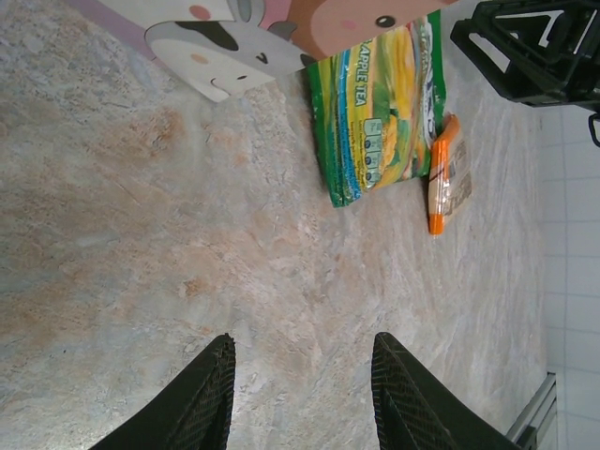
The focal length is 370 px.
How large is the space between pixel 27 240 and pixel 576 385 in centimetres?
85.9

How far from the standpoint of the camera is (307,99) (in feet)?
0.646

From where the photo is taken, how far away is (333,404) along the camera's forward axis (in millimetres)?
206

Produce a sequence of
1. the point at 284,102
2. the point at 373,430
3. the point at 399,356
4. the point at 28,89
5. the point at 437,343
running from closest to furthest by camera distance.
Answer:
the point at 399,356 < the point at 28,89 < the point at 284,102 < the point at 373,430 < the point at 437,343

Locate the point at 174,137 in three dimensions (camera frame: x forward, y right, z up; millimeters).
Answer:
(141, -48, 34)

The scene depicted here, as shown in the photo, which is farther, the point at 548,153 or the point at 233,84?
the point at 548,153

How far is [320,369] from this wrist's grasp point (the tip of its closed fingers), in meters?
0.113

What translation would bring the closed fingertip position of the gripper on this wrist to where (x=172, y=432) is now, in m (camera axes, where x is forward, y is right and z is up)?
(-0.041, -0.020, 0.002)

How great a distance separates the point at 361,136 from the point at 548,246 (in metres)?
0.679

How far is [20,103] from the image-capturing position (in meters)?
0.106

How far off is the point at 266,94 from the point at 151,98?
0.059 m

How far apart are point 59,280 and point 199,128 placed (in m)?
0.075

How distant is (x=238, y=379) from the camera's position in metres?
0.160

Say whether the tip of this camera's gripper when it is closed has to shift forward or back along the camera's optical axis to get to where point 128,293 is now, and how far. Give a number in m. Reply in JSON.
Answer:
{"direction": "forward", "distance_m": 0.031}

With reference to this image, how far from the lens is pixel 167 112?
0.456 feet

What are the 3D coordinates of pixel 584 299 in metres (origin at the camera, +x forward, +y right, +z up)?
(0.657, 0.517, -0.131)

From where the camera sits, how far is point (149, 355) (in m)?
0.131

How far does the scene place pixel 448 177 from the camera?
0.923 ft

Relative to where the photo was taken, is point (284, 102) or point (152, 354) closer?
point (152, 354)

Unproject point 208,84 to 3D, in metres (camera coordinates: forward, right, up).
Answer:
(0.140, -0.035, 0.054)

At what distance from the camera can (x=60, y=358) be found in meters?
0.112

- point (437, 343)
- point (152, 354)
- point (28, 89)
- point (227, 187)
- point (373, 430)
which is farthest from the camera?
point (437, 343)

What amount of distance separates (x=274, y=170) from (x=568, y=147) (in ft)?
2.389

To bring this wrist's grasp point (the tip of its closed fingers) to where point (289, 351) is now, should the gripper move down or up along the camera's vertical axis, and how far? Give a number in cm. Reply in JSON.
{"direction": "down", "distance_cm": 2.9}

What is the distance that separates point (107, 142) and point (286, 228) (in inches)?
3.49

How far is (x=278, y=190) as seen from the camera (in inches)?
7.08

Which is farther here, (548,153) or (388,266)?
(548,153)
